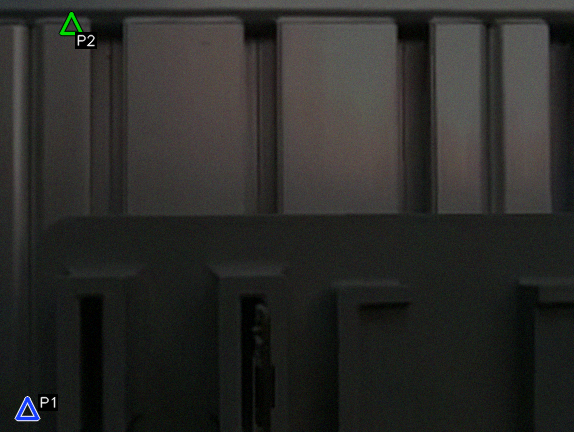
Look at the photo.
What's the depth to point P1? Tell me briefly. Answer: Point P1 is at a depth of 213 mm.
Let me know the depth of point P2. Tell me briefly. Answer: The distance from the camera to point P2 is 220 mm.
